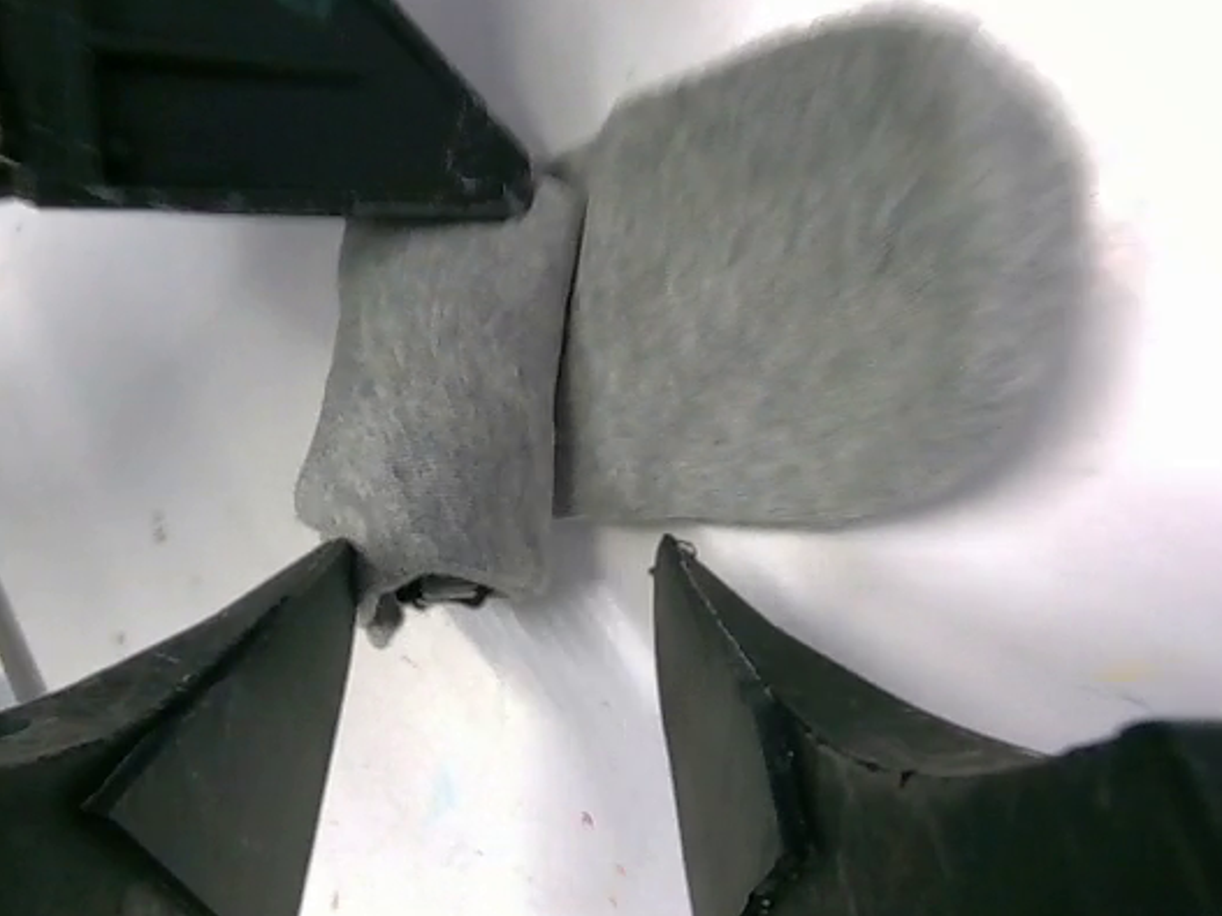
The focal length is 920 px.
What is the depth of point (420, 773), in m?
0.22
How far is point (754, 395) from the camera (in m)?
0.16
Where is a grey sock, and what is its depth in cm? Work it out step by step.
Location: (835, 237)
Edges: (818, 525), (830, 27)
Size in the image = √((830 - 818)² + (525 - 27)²) = 498 px
Physical size ≈ 8.6 cm
Depth = focal length × physical size / size in the image = 920 × 8.6 / 498 = 15.9 cm
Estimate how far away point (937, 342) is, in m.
0.15
